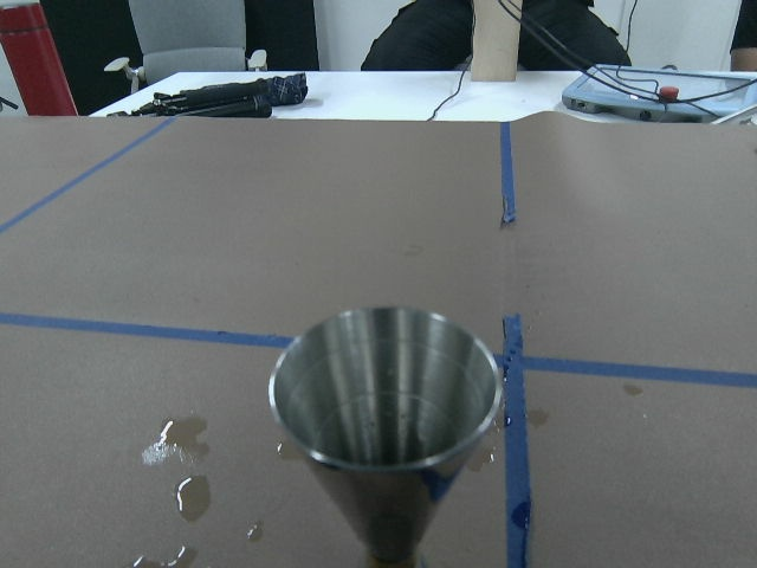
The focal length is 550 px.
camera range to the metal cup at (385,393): 14.6 centimeters
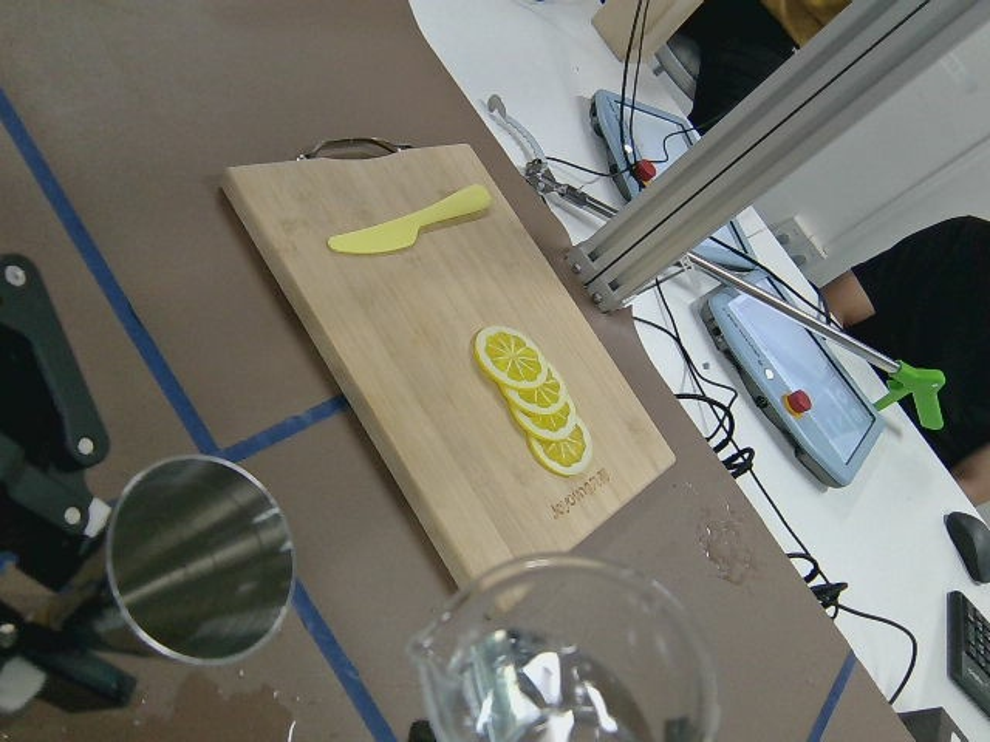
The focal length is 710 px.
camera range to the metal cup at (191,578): 19.1 centimeters
